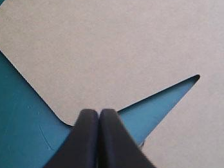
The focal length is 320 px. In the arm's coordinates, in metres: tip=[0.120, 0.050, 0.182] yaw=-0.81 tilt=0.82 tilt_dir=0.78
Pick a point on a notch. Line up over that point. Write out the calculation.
Notch: pixel (172, 92)
Where the gripper would land: (98, 164)
Gap right in the image: about 0.055 m
Gap up in the image: about 0.052 m
Image right, in the arm's axes = (cos(yaw), sin(yaw)) = (cos(-0.81), sin(-0.81)) = (0.689, -0.724)
Image up, in the arm's axes = (-sin(yaw), cos(yaw)) = (0.724, 0.689)
Move = gap right * image right + gap up * image up = 0.055 * (0.689, -0.724) + 0.052 * (0.724, 0.689) = (0.076, -0.004) m
Target = tip + move = (0.120, 0.050) + (0.076, -0.004) = (0.196, 0.046) m
Distance to move = sqrt(0.076^2 + (-0.004)^2) = 0.076 m
Lined up before moving (within 0.02 m)? 0.076 >= 0.02, so no
